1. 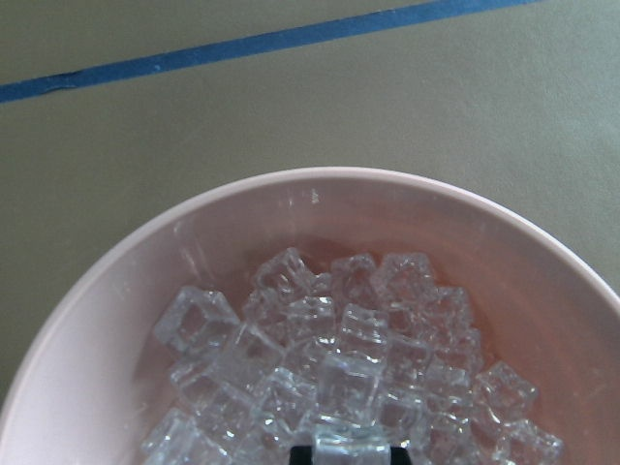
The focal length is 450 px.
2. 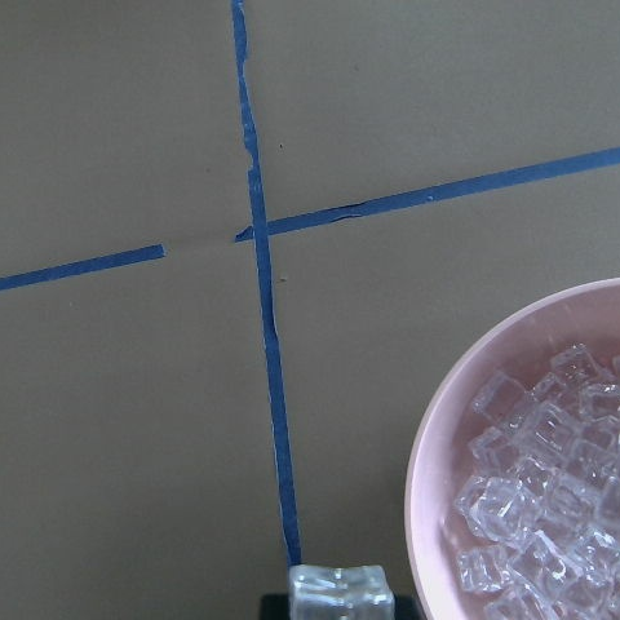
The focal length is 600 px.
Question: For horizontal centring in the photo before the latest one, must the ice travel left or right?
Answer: right

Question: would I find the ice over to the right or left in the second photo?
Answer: right

